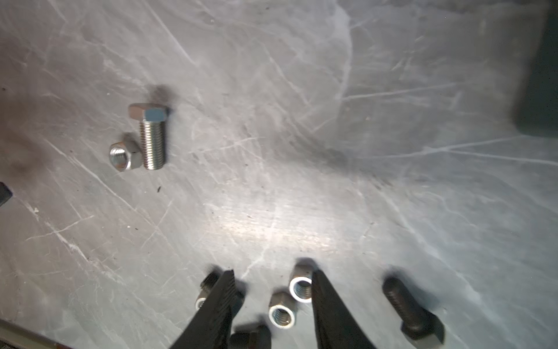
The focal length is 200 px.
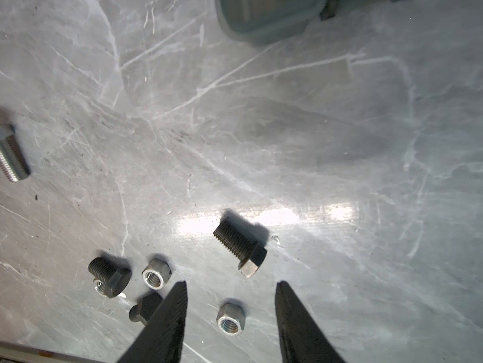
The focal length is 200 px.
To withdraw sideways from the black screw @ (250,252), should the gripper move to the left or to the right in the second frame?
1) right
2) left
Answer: 2)
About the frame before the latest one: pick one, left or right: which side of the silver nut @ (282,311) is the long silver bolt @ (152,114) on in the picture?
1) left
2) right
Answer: 1)
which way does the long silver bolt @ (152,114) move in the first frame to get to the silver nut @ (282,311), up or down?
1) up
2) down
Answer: 2)
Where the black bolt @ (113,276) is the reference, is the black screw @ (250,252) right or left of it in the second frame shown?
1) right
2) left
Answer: 1)
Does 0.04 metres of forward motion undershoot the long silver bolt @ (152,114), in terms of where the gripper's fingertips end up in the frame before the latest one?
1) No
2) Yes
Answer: 2)
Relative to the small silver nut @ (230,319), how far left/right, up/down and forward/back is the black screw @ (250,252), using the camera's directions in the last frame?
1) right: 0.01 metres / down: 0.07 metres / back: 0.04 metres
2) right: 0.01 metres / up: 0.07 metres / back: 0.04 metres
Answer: 2)
